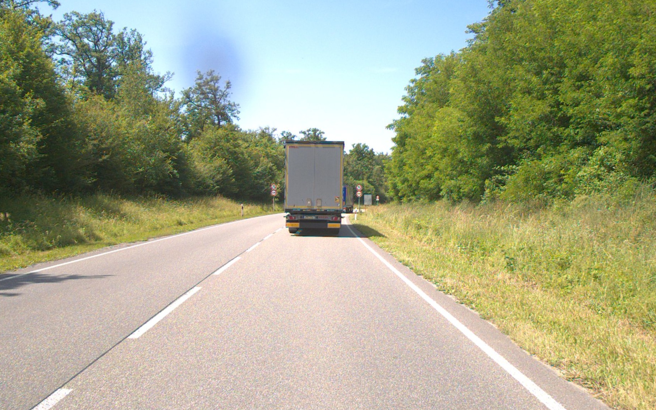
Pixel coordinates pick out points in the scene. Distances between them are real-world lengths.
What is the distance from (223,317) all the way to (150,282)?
13.0 ft

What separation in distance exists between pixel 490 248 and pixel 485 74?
14.9 m

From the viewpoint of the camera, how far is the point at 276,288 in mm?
10807

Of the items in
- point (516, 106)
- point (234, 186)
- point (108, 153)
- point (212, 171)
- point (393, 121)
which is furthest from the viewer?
point (234, 186)

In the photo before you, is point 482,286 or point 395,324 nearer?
point 395,324

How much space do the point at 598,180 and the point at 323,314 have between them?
15.4 metres

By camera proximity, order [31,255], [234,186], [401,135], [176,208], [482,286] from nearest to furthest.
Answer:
[482,286] → [31,255] → [176,208] → [401,135] → [234,186]

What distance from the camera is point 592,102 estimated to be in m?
21.7

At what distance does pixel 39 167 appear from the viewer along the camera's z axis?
30585mm

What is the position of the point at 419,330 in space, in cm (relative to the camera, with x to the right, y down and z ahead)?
(109, 143, 750)

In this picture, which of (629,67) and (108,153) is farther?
(108,153)

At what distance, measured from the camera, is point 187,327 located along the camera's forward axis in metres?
7.57

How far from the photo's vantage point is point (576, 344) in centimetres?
660

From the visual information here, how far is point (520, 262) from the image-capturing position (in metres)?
13.2

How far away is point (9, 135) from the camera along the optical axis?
883 inches

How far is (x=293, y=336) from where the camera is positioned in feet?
23.4

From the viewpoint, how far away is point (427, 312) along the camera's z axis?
28.5ft

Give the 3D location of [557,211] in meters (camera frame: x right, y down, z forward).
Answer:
(7.38, 0.21, 20.13)

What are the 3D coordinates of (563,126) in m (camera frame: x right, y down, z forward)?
(8.43, -2.69, 22.45)

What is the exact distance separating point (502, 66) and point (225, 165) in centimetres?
5117

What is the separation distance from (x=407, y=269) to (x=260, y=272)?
339 cm

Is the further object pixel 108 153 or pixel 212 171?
pixel 212 171

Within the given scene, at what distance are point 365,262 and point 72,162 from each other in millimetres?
21900
